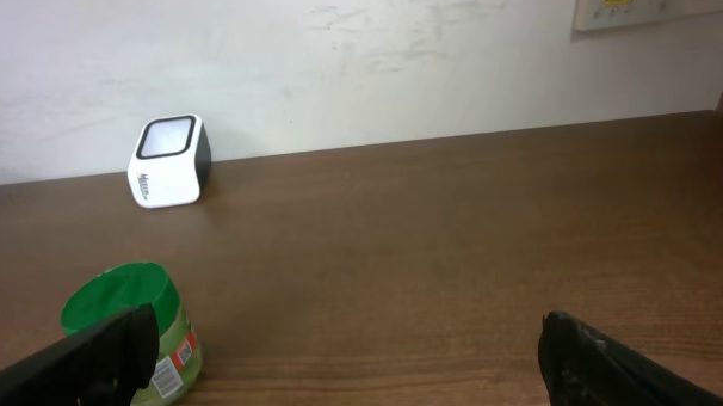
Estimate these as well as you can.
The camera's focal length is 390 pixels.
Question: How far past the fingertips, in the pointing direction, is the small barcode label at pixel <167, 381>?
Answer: Around 0.106 m.

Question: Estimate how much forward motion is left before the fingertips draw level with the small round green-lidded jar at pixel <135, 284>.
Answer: Around 0.135 m.

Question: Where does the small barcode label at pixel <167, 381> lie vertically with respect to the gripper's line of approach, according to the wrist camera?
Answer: Down by 0.150 m.

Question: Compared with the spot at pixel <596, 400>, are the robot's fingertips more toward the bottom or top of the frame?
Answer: Top.

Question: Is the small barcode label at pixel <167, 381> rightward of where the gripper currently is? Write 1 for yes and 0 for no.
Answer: 0

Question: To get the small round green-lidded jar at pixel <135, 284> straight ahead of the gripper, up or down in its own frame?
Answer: Down.

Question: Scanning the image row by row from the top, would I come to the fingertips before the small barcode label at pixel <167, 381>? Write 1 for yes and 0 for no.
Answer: 1.

